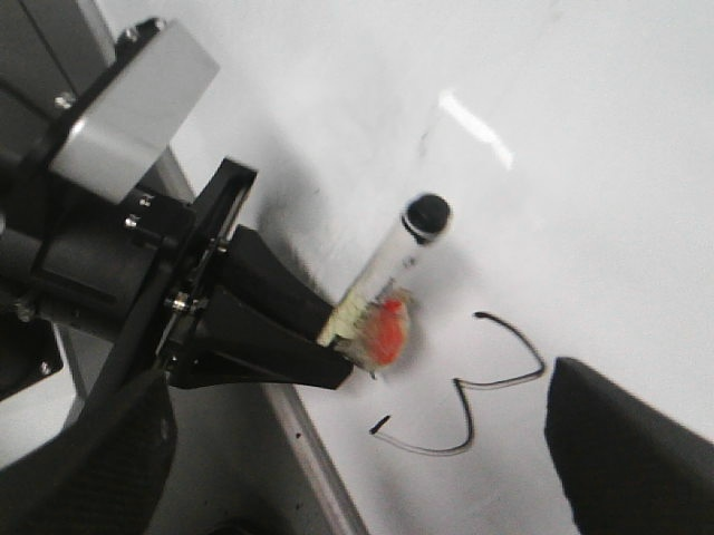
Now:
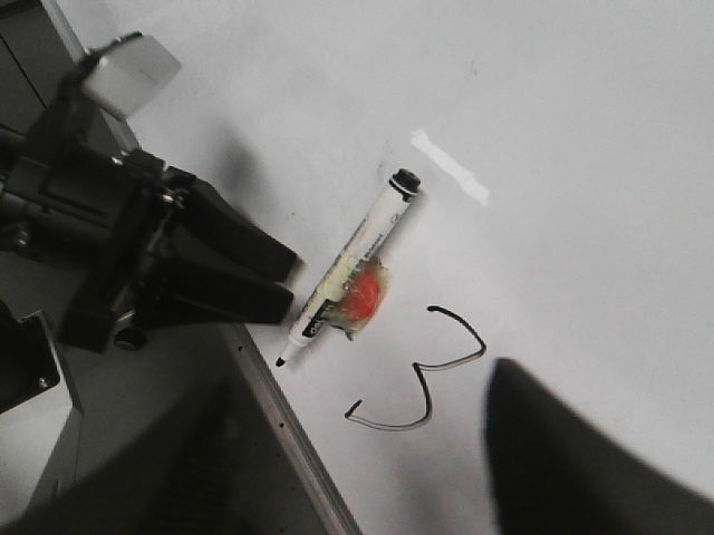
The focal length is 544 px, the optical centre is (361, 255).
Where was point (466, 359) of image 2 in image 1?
[521, 379]
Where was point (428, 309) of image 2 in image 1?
[474, 315]
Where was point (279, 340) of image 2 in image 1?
hidden
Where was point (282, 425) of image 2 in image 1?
[299, 435]
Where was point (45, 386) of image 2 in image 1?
[47, 372]
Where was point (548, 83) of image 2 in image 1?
[638, 37]
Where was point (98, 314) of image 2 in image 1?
moved
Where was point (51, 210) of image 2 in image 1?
moved
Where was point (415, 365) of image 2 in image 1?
[456, 380]
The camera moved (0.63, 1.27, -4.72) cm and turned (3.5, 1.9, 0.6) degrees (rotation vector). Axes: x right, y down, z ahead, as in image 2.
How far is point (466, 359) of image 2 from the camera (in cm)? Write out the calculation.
In image 1: (521, 379)
Lens distortion: small
Corrected for the turn = (521, 379) rotated by (-3.5, -1.9, -0.6) degrees = (505, 412)
Shift in y = 412 − 359 = 53 px
Pixels from centre = 412 − 255 = 157 px
Depth = (focal length × move down − pixels from centre × move ahead) ÷ shift = (544 × 1.27 − 157 × (-4.72)) ÷ 53 = (690.88 − (-741.04)) ÷ 53 = 1431.92 ÷ 53 = 27.0 cm
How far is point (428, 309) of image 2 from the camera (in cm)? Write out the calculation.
In image 1: (474, 315)
Lens distortion: small
Corrected for the turn = (474, 315) rotated by (-3.5, -1.9, -0.6) degrees = (457, 347)
Shift in y = 347 − 309 = 38 px
Pixels from centre = 347 − 255 = 92 px
Depth = (focal length × move down − pixels from centre × move ahead) ÷ shift = (544 × 1.27 − 92 × (-4.72)) ÷ 38 = (690.88 − (-434.24)) ÷ 38 = 1125.12 ÷ 38 = 29.6 cm
